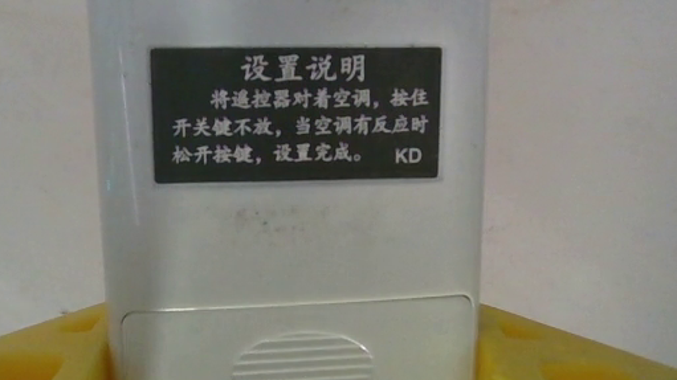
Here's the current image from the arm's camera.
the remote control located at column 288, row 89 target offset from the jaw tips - Left 0.1 inches, up 1.9 inches and back 0.2 inches
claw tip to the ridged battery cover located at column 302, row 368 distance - 0.9 inches
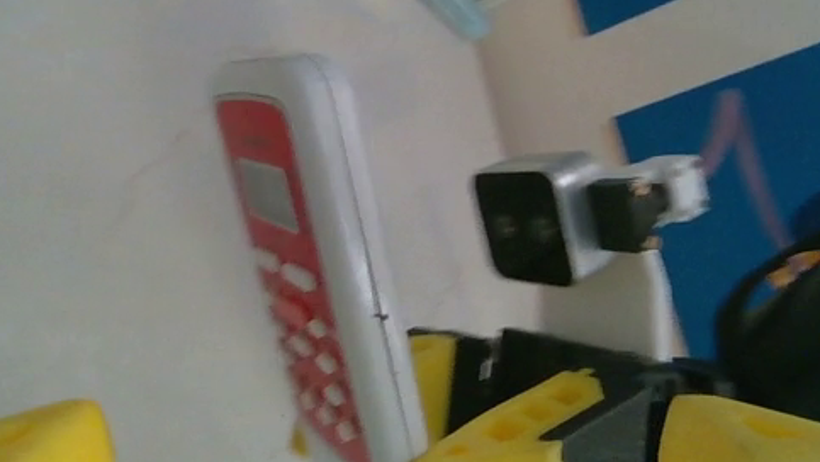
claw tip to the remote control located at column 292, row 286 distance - 3.0 inches
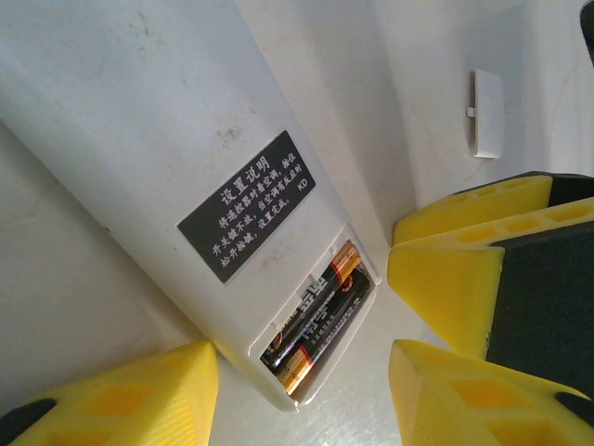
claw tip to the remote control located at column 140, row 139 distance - 2.5 inches
